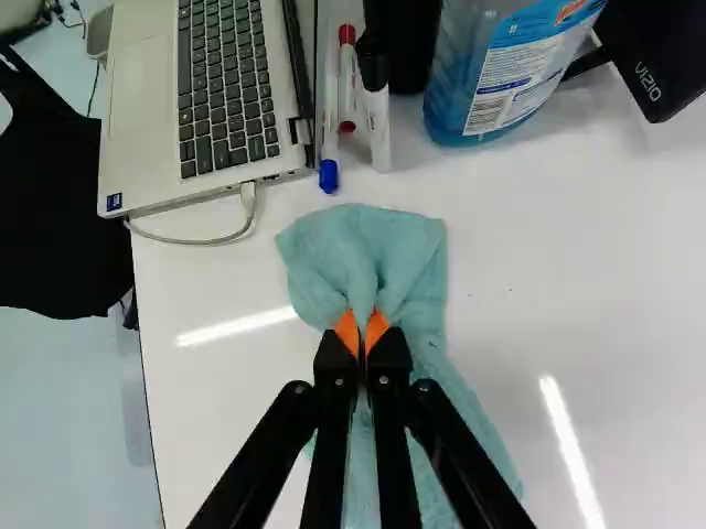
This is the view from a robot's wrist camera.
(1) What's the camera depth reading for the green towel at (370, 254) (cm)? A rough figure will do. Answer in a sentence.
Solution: In camera coordinates, the green towel at (370, 254) has a depth of 19cm.
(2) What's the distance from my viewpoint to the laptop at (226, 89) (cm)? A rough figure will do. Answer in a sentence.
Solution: From where the picture was taken, the laptop at (226, 89) is about 27cm away.
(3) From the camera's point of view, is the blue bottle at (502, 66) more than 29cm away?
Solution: No
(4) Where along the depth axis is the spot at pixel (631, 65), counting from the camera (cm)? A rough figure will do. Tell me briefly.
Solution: The camera depth at the spot at pixel (631, 65) is 19cm.
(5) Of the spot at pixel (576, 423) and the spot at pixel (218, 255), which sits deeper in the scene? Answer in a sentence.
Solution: Ranking the spot at pixel (576, 423) and the spot at pixel (218, 255) by depth, the farther comes out as the spot at pixel (218, 255).
